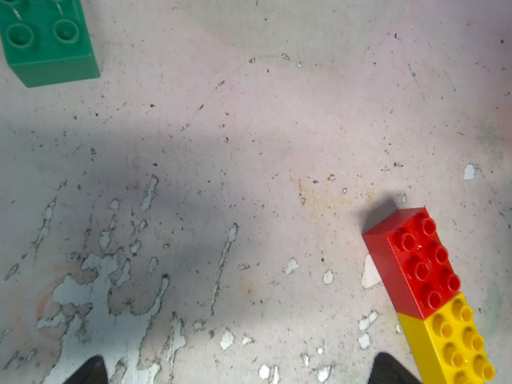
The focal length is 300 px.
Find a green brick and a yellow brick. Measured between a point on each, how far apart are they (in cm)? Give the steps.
Green brick: pixel (46, 42), depth ≈ 12.0 cm
Yellow brick: pixel (445, 339), depth ≈ 16.1 cm
Gap in the image plane ≈ 22.9 cm
Depth gap = 16.1 - 12.0 = 4.1 cm
Distance = √(gap in the image plane² + depth gap²) = √(22.9² + 4.1²) = 23.3 cm
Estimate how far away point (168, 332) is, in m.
0.140
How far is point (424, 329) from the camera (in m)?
0.159
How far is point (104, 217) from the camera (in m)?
0.137
